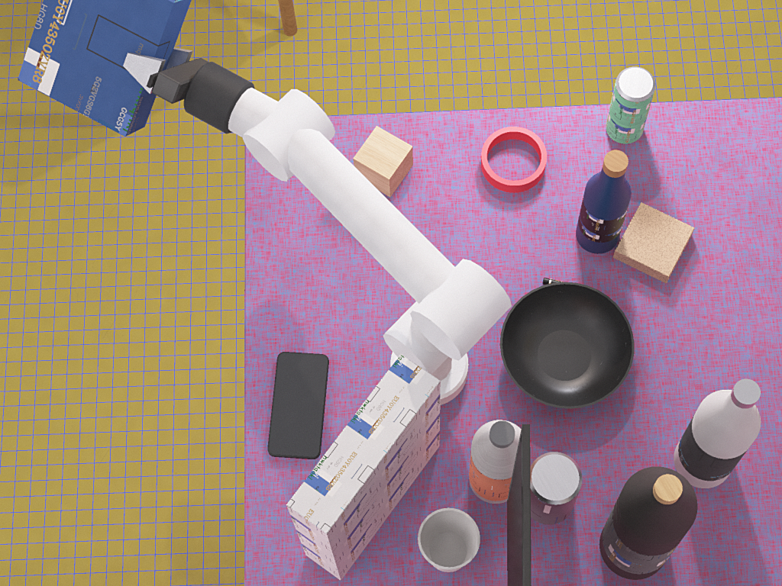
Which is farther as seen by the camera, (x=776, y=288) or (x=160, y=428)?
(x=160, y=428)

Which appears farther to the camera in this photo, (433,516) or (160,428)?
(160,428)

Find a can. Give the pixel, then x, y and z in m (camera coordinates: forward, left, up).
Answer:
(630,104), at (2.065, -0.320, 0.252)

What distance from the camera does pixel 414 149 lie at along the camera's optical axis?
2.182 metres

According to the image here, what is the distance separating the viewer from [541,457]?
1894mm

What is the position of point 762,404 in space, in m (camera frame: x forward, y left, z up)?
(2.037, -0.490, -0.147)

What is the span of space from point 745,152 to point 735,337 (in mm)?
278

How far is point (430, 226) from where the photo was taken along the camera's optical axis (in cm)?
213.9

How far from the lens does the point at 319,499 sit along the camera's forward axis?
1.714m

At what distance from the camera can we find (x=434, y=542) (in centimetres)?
197.8

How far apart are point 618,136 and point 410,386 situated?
1.945ft

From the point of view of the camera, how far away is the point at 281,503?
2005 millimetres

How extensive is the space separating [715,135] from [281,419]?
731mm

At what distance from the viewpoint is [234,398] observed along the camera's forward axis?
2.804m

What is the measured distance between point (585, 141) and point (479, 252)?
8.90 inches

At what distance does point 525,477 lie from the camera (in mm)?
1570

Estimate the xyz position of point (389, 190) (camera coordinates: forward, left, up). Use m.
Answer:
(2.135, 0.002, 0.142)

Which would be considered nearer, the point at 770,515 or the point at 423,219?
the point at 770,515
